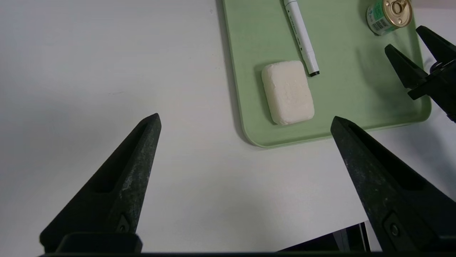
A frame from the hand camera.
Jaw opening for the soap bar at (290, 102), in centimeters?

6.2

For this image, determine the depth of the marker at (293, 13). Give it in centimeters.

34.7

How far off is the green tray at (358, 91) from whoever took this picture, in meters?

0.385

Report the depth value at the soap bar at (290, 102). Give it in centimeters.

31.0

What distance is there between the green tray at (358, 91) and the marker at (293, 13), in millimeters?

169

